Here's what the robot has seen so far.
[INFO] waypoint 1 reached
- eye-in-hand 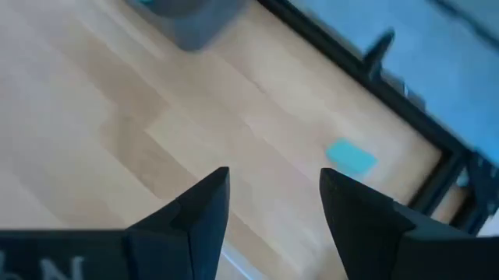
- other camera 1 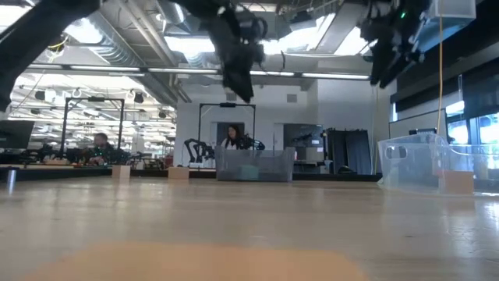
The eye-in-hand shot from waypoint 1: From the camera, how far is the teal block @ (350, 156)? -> roughly 0.331 m
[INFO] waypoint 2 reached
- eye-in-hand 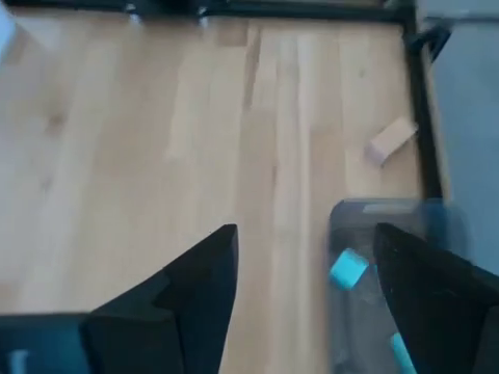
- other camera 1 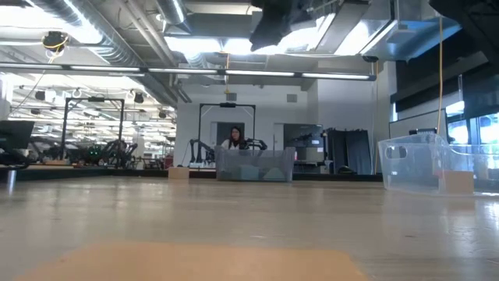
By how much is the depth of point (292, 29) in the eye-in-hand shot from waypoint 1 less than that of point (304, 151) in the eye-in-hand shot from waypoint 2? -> 0.093 m
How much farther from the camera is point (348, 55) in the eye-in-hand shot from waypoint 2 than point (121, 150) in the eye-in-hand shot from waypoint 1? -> 0.192 m
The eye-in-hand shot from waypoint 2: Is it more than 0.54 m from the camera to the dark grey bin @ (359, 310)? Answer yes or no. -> no
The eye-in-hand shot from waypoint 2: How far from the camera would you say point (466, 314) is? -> roughly 0.060 m
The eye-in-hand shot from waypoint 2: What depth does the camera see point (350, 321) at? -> roughly 0.371 m
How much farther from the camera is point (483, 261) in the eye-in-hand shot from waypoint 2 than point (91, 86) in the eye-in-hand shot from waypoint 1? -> 0.832 m
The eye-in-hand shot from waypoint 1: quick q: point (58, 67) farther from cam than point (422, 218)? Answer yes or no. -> yes
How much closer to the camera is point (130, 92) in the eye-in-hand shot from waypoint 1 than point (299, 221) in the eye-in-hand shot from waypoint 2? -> 0.089 m
